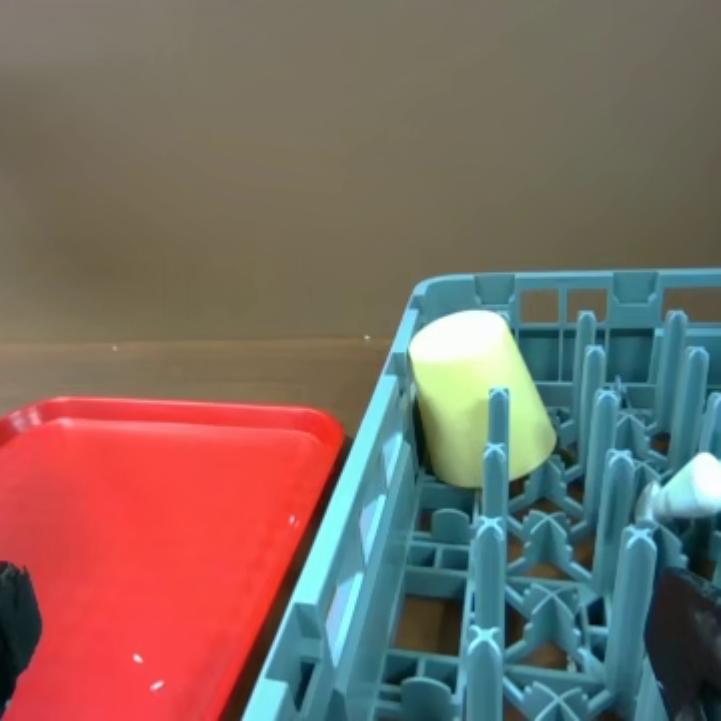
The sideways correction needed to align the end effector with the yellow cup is 6.7 cm right.
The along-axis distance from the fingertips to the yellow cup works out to 24.6 cm.
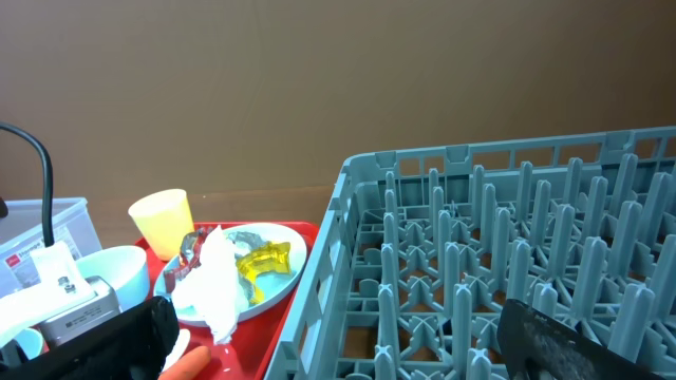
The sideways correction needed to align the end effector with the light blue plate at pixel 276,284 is 6.7 cm left.
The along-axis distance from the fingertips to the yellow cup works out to 31.5 cm.
